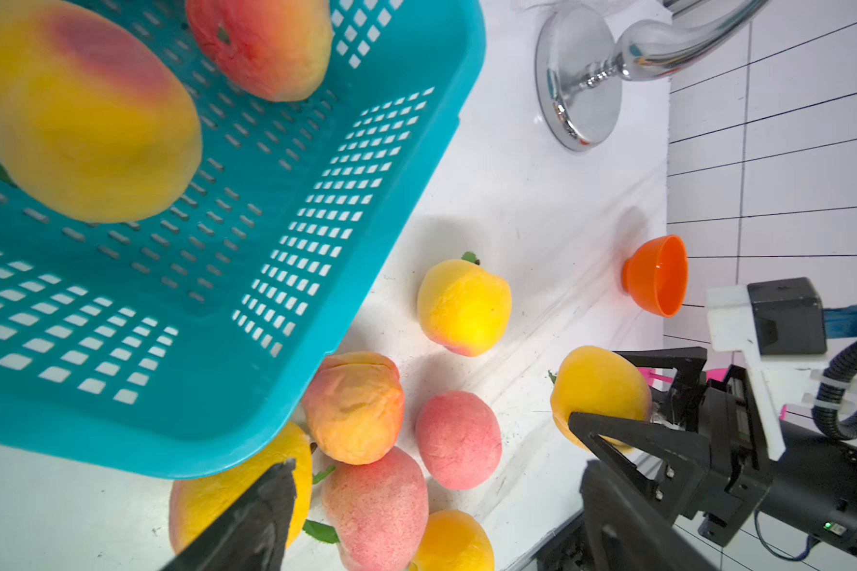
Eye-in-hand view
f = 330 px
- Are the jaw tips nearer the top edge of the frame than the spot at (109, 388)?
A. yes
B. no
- B. no
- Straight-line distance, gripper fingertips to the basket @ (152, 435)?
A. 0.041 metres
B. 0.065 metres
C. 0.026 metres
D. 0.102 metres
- D. 0.102 metres
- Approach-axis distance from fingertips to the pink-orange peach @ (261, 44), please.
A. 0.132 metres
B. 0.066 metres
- A. 0.132 metres
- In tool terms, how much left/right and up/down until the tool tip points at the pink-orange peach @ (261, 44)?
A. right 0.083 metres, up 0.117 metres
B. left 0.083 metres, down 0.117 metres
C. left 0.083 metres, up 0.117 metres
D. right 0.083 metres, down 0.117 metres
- C. left 0.083 metres, up 0.117 metres
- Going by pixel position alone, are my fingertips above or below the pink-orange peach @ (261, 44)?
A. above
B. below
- B. below
